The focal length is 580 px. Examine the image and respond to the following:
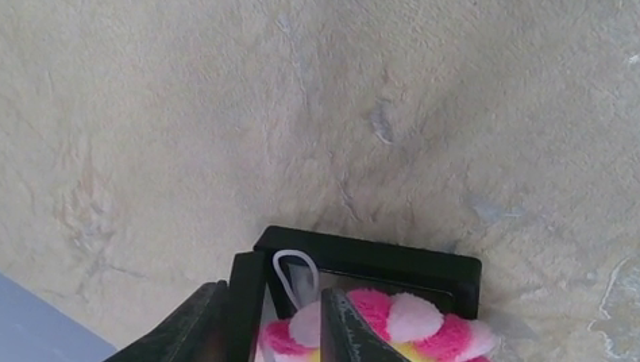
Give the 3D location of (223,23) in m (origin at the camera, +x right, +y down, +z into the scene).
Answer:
(-0.024, -0.039, 0.145)

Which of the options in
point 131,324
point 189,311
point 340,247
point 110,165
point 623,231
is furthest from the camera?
point 131,324

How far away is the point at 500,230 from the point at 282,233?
65mm

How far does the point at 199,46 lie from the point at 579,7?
0.297 ft

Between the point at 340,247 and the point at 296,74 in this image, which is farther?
the point at 340,247

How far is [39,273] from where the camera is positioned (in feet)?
0.890

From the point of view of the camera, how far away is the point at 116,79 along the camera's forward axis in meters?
0.170

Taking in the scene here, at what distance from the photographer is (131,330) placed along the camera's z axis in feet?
0.909

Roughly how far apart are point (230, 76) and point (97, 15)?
0.040 metres

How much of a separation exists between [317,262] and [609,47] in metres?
0.095

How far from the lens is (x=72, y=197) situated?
0.219 meters

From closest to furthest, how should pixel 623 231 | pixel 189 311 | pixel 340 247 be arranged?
pixel 189 311 → pixel 623 231 → pixel 340 247

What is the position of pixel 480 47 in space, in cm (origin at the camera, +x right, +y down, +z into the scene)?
(3.4, -2.9, 12.8)

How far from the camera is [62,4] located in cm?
15.9

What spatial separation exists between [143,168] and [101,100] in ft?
0.088

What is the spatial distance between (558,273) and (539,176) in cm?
3.5

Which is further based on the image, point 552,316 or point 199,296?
point 552,316

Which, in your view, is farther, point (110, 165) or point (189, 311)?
point (110, 165)

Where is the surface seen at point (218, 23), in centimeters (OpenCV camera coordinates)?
(-2.6, -3.9, 14.6)

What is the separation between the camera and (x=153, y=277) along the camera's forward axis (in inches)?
9.36

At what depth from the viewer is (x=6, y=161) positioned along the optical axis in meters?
0.218

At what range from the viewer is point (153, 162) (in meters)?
0.190

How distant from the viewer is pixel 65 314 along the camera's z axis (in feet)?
0.958
